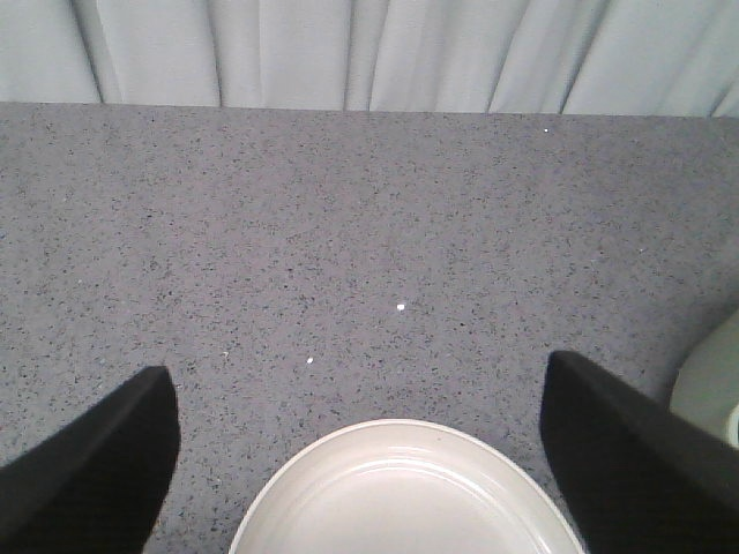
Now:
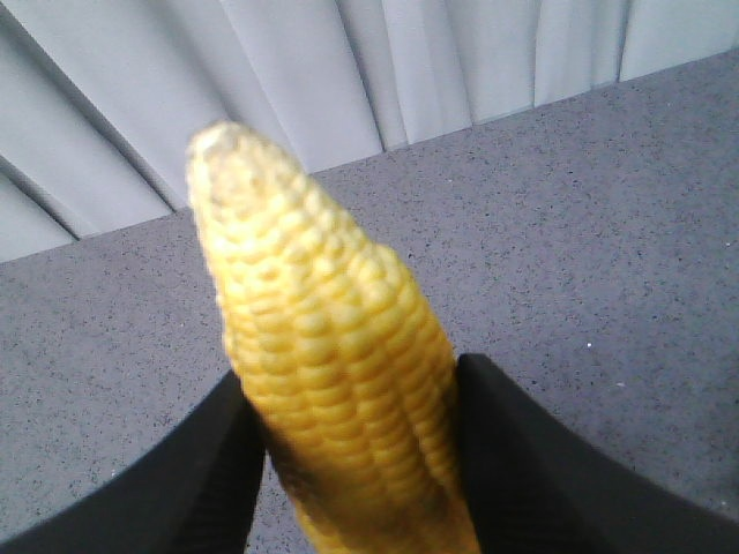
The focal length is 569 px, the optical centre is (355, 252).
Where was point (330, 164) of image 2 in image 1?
[289, 108]
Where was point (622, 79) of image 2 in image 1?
[565, 112]
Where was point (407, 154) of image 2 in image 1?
[366, 117]
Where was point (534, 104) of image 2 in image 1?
[488, 111]
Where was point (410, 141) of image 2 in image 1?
[371, 108]
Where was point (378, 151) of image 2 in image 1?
[339, 108]
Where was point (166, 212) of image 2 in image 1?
[96, 107]
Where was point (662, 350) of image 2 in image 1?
[580, 321]
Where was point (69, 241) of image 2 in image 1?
out of view
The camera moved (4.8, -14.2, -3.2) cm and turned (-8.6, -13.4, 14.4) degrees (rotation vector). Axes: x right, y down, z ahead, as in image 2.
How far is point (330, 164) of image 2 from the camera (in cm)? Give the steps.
Same point in image 1: (289, 108)
Lens distortion: small
Without the rotation = (289, 108) rotated by (8.6, 13.4, -14.4) degrees = (375, 20)
Parallax in y = 20 − 164 = -144 px
Pixels from centre = 20 − 252 = -232 px
Depth = (focal length × move down − pixels from centre × move ahead) / parallax = (569 × (-14.2) − (-232) × (-3.2)) / (-144) = (-8079.8 − 742.4) / (-144) = -8822.2 / (-144) = 61.3 cm
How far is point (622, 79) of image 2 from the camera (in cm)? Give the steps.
Same point in image 1: (565, 112)
Lens distortion: small
Without the rotation = (565, 112) rotated by (8.6, 13.4, -14.4) degrees = (688, -83)
Parallax in y = -83 − 79 = -162 px
Pixels from centre = -83 − 252 = -335 px
Depth = (focal length × move down − pixels from centre × move ahead) / parallax = (569 × (-14.2) − (-335) × (-3.2)) / (-162) = (-8079.8 − 1072) / (-162) = -9151.8 / (-162) = 56.5 cm
